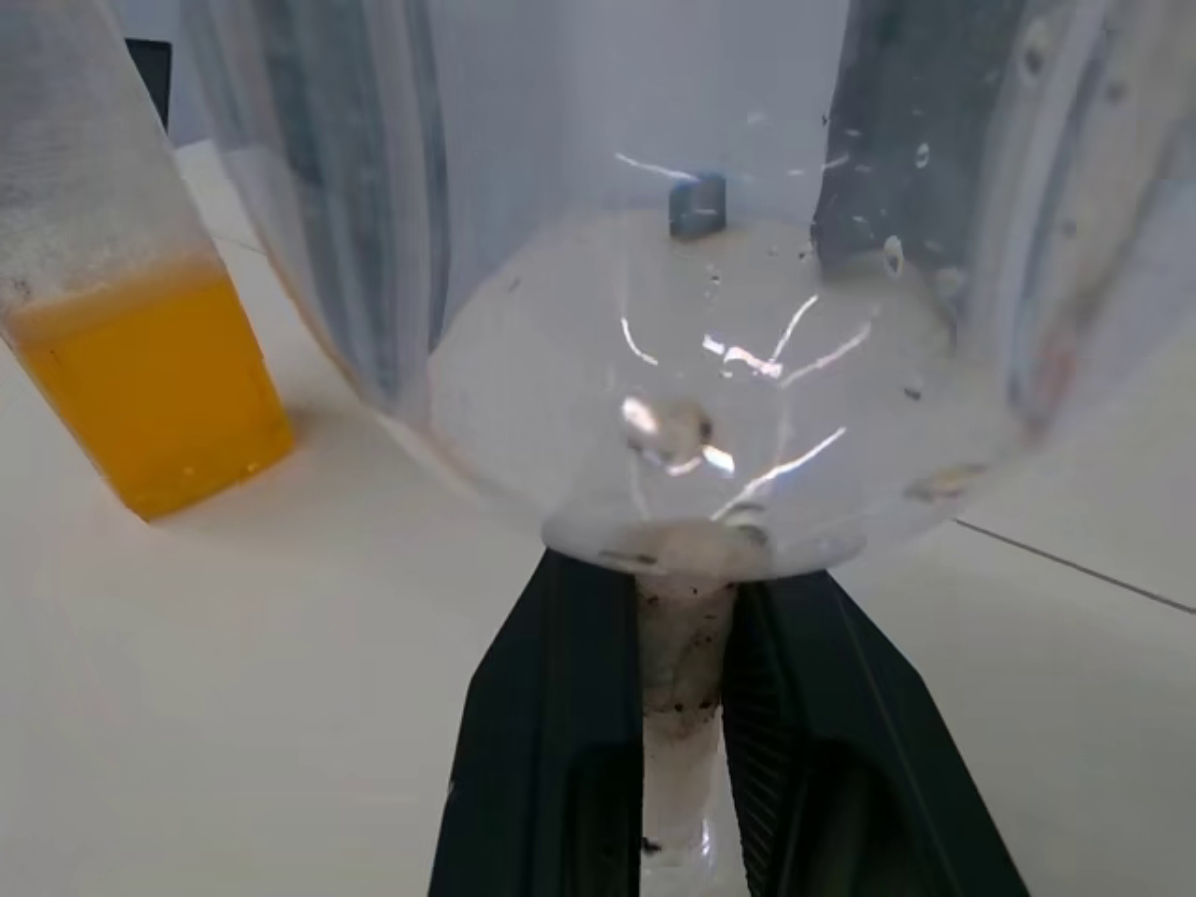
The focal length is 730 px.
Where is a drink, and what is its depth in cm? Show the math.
Pixel: (146, 365)
Edges: (108, 285), (197, 499)
Size in pixels = √((197 − 108)² + (499 − 285)²) = 232 px
Real size ≈ 6.9 cm
Depth = focal length × real size / size in pixels = 730 × 6.9 / 232 = 21.7 cm
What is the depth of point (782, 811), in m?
0.07
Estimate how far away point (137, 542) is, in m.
0.22
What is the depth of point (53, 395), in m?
0.19
